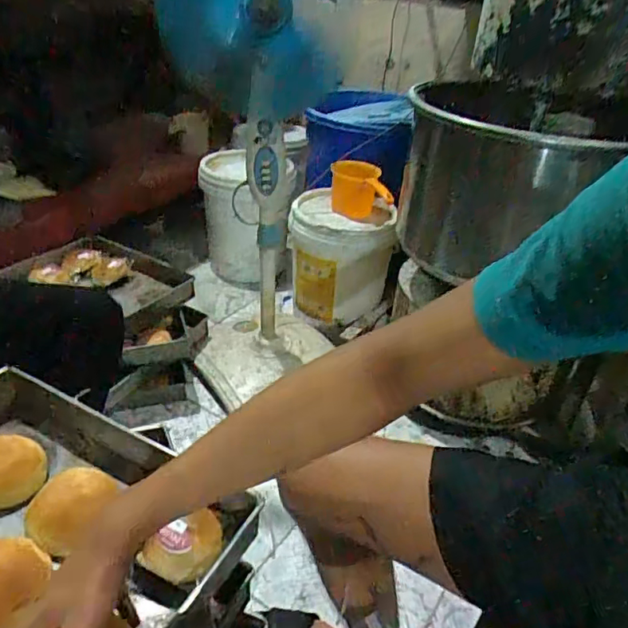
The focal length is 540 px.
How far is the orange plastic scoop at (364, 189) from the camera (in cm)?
157.9
